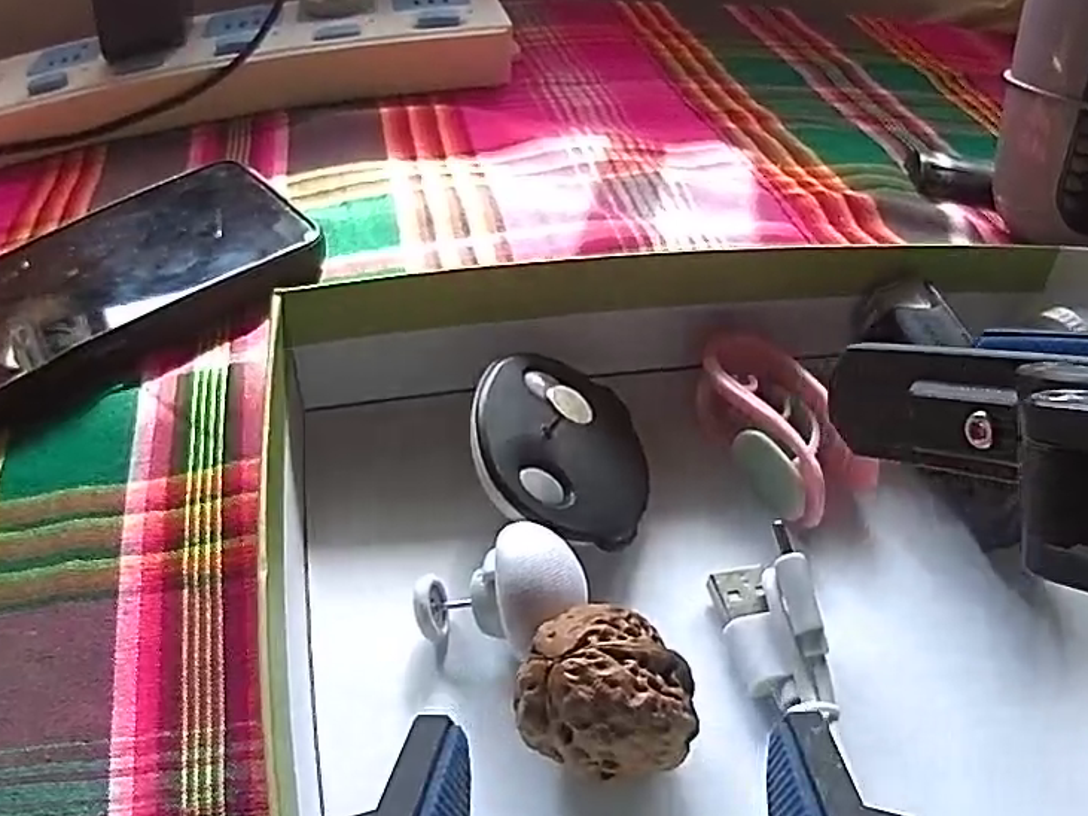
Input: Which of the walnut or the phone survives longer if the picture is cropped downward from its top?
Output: the walnut
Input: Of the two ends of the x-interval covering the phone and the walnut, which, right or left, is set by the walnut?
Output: right
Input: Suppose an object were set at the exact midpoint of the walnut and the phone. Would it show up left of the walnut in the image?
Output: yes
